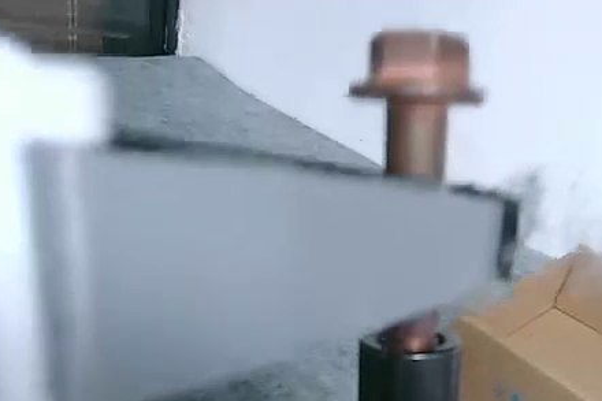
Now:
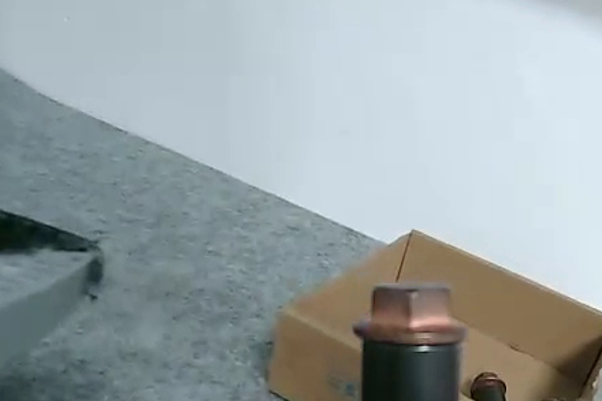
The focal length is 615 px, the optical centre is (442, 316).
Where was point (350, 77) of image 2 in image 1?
[532, 89]
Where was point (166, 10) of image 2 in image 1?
[362, 18]
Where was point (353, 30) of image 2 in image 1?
[541, 43]
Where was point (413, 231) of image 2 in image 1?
[581, 247]
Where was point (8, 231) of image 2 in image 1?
moved
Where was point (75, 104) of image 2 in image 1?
[270, 102]
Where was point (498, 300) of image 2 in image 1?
out of view
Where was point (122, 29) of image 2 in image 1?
[320, 34]
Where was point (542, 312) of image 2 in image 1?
out of view
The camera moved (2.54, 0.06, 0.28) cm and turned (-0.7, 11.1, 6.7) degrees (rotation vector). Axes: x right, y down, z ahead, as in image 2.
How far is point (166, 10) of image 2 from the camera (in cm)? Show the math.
Match in image 1: (362, 18)
Lens distortion: small
Without the rotation = (362, 18) rotated by (0.7, -11.1, -6.7) degrees = (198, 12)
Shift in x = 198 − 166 = 32 px
Pixels from centre = 198 − 442 = -244 px
Depth = (focal length × move right − pixels from centre × move ahead) ÷ shift = (615 × 2.54 − (-244) × 0.28) ÷ 32 = (1562.1 − (-68.32)) ÷ 32 = 1630.42 ÷ 32 = 51.0 cm
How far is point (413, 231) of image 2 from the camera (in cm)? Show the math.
Match in image 1: (581, 247)
Lens distortion: small
Without the rotation = (581, 247) rotated by (0.7, -11.1, -6.7) degrees = (451, 233)
Shift in x = 451 − 413 = 38 px
Pixels from centre = 451 − 442 = 9 px
Depth = (focal length × move right − pixels from centre × move ahead) ÷ shift = (615 × 2.54 − 9 × 0.28) ÷ 38 = (1562.1 − 2.52) ÷ 38 = 1559.58 ÷ 38 = 41.0 cm
